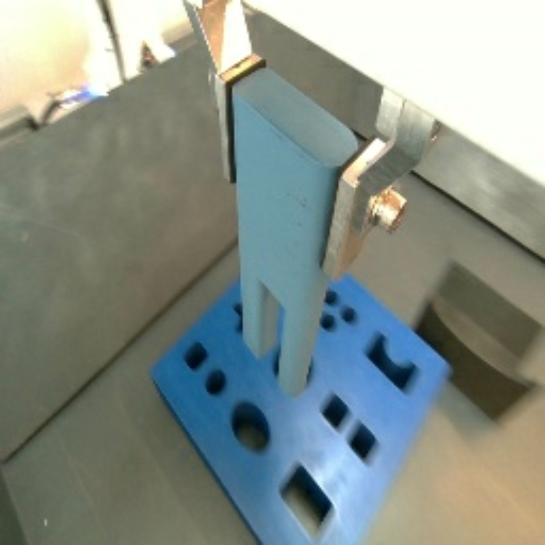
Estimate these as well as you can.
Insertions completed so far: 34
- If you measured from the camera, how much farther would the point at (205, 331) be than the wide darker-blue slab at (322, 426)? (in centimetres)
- About 5.1 cm.
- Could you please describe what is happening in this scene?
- A gripper with metal fingers is holding a grey-blue block with two prongs at its lower end. Below it is a bright blue board with holes of various shapes cut into it. A dark block with a curved face lies off to the right.
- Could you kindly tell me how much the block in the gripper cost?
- I can't tell its price from the photo.
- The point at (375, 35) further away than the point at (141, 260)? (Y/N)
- N.
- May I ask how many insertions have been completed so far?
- 34 insertions
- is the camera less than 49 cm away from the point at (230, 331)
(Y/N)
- Y.
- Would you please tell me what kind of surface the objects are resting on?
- A flat, plain grey surface
